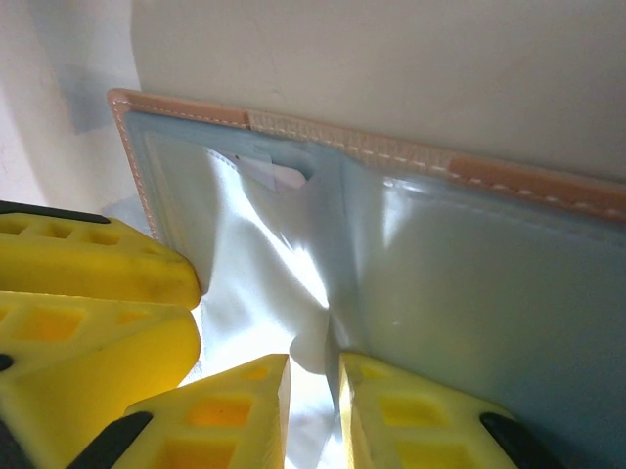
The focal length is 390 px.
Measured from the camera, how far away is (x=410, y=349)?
2.92 inches

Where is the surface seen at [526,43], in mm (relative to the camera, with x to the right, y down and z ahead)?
(24, -21, 43)

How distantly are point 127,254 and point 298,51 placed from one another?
0.076 meters

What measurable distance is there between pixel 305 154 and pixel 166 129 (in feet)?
0.155

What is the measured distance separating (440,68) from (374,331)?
0.165 feet

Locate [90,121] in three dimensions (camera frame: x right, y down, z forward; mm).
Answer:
(-85, -44, 147)

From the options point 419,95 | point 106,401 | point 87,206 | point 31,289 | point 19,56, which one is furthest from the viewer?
point 87,206

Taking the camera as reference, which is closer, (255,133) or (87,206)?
(255,133)

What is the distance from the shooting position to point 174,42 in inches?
3.47

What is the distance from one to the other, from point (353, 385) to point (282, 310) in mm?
28

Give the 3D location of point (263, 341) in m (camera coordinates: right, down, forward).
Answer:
(-0.013, 0.030, 0.108)

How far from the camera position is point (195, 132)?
0.091 m

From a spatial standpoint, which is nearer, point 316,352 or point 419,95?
point 419,95

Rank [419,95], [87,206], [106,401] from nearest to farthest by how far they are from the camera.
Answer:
[419,95]
[106,401]
[87,206]

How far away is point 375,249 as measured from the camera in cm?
6.9

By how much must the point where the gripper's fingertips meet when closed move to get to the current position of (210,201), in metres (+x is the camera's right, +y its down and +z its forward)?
(-0.027, -0.042, 0.003)

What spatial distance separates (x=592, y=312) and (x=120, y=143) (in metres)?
0.140

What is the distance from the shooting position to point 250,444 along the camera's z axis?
5.5 cm

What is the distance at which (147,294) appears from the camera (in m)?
0.112

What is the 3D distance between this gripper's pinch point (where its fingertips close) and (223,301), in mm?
36

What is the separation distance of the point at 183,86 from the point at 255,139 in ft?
0.098

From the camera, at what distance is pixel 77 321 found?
0.081 m

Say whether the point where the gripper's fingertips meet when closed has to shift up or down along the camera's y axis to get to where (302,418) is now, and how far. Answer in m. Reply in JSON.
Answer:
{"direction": "down", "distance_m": 0.021}

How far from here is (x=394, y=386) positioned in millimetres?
73

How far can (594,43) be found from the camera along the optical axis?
1.53 inches

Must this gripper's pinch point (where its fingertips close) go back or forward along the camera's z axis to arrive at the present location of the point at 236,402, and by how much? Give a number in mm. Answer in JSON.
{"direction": "back", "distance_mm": 23}
